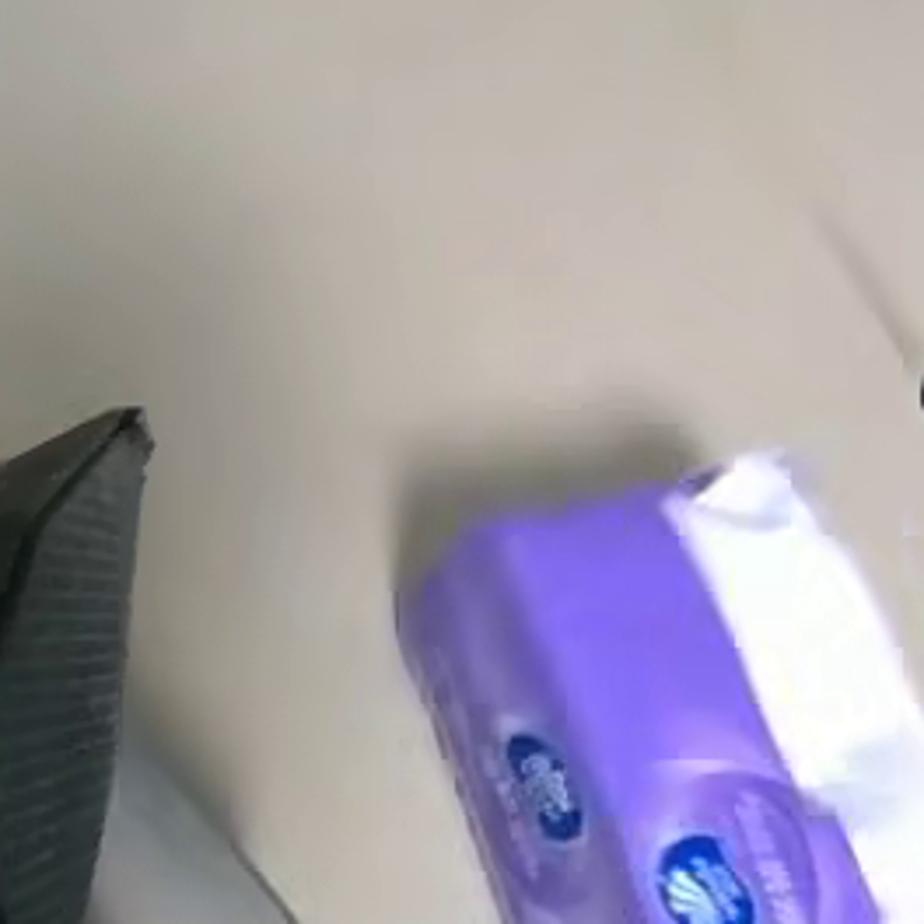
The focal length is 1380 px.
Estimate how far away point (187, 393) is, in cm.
36.3
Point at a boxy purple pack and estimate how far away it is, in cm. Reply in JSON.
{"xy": [684, 754], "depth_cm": 29.1}
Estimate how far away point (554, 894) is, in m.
0.300
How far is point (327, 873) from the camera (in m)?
0.319
